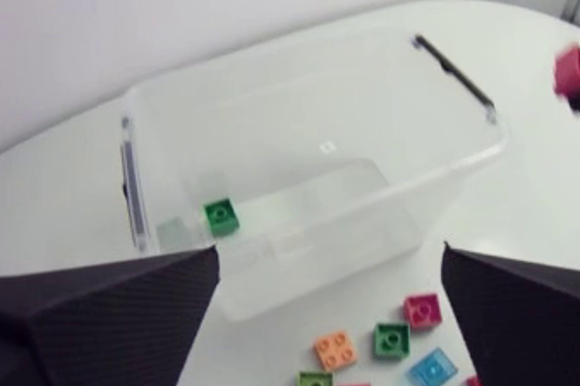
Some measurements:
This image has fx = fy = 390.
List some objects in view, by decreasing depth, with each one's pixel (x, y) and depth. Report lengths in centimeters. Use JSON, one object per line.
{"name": "clear plastic bin", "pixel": [308, 165], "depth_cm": 45.0}
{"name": "lime green toy brick", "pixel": [222, 218], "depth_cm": 39.9}
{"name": "lime green toy brick", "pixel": [392, 340], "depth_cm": 33.4}
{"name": "orange toy brick", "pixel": [335, 350], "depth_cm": 32.0}

